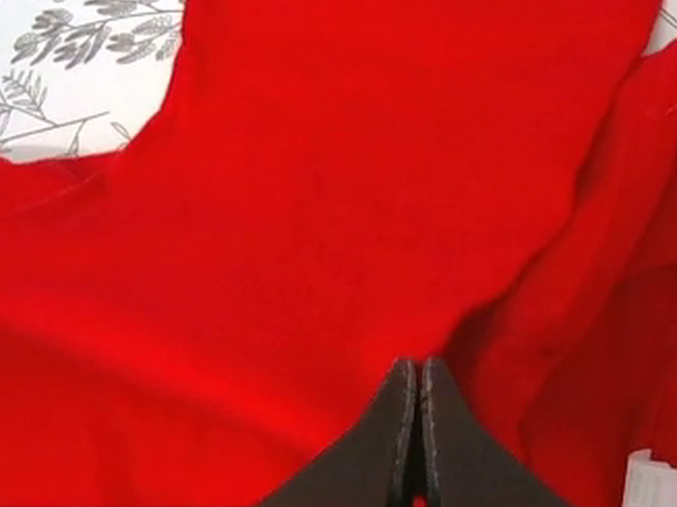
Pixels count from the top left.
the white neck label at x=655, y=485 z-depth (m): 0.210
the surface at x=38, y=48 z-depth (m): 0.341
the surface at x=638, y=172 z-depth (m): 0.214
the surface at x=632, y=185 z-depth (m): 0.215
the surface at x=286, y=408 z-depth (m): 0.243
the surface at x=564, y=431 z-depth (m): 0.223
